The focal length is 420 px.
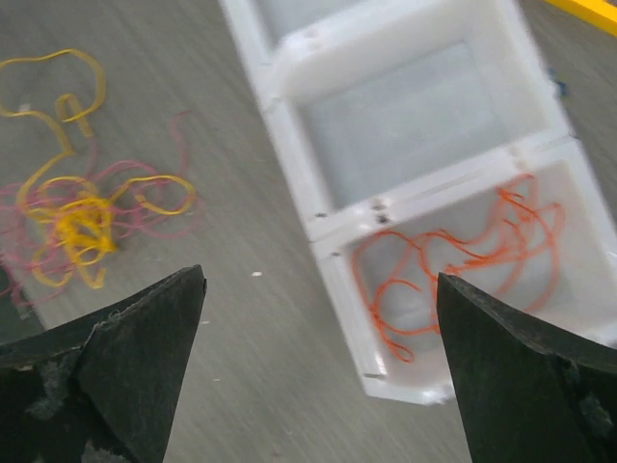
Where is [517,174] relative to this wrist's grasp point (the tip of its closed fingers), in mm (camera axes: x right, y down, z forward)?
(122, -52, 95)

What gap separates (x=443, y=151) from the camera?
0.327 meters

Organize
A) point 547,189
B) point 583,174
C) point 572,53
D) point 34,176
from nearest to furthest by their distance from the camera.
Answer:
point 583,174 → point 547,189 → point 572,53 → point 34,176

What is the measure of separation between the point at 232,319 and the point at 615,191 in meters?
0.321

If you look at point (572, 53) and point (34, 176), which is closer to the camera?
point (572, 53)

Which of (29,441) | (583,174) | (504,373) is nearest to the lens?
(29,441)

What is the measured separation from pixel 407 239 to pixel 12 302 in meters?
0.367

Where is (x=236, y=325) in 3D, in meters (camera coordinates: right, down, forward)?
(-0.061, 0.080, 0.357)

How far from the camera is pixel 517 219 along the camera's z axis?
1.028 feet

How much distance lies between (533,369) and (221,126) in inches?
13.12

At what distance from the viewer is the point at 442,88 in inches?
12.95

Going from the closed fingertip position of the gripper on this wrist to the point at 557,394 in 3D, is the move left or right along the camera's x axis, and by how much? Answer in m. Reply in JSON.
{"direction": "right", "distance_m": 0.040}

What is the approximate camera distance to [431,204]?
9.98 inches

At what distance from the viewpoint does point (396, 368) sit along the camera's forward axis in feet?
0.971

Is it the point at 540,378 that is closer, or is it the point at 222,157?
the point at 540,378

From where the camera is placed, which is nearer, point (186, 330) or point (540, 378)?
point (540, 378)

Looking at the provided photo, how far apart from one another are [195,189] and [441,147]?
8.29 inches

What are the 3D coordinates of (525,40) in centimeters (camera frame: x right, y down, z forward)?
(13.3, -11.6, 24.8)

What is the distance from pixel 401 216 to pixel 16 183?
36.6 cm

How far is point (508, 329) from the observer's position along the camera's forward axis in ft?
0.295

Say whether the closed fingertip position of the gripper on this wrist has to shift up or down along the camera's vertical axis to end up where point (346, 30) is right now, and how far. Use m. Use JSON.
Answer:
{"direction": "up", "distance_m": 0.148}

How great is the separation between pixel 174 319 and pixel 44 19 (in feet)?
1.370

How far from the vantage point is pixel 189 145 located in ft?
1.218

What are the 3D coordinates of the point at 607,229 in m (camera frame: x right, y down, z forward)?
(0.175, -0.001, 0.234)

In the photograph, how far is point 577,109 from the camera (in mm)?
312

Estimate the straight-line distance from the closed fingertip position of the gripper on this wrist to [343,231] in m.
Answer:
0.130

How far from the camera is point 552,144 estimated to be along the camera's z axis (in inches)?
9.52
